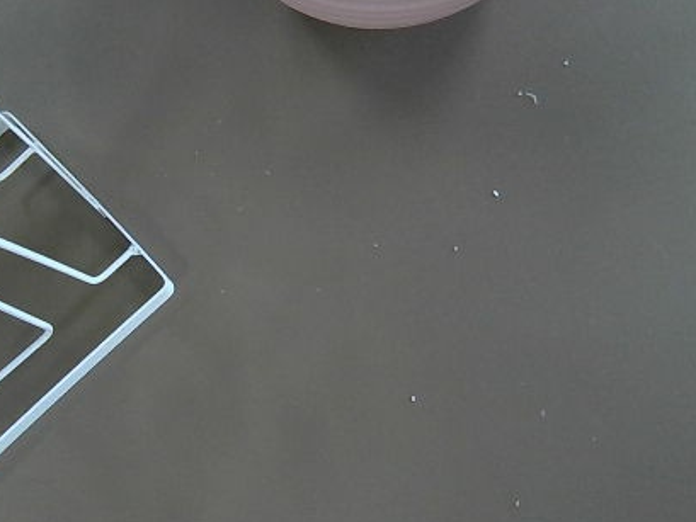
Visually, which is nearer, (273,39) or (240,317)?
(240,317)

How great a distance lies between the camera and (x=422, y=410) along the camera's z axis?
375 millimetres

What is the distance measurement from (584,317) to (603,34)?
150 mm

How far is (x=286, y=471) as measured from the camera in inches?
14.49

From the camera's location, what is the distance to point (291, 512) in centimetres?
36.4

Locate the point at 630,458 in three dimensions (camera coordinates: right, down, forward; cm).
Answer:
(13.0, 9.1, 36.8)

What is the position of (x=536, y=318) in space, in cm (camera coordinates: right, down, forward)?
(9.0, 2.8, 38.5)

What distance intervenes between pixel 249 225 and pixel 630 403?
0.661 feet

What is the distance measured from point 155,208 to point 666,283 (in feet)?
0.832

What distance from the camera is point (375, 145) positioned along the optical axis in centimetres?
40.8

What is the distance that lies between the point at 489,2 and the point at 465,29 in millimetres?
20

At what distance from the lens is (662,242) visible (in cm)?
39.4

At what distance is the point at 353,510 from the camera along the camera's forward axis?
1.192 feet

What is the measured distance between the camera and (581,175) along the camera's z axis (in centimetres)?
40.3

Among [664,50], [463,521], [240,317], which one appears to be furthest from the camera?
[664,50]

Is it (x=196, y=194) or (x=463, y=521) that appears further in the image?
(x=196, y=194)

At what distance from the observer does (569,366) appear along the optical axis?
1.244ft

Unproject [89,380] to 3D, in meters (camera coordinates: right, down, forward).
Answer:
(-0.127, 0.058, 0.380)

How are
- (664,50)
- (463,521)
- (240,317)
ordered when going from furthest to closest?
(664,50), (240,317), (463,521)

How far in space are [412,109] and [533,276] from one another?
4.13 inches

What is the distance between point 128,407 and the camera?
37.6cm

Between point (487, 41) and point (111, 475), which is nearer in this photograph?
point (111, 475)

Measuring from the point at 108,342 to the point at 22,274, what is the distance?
60mm
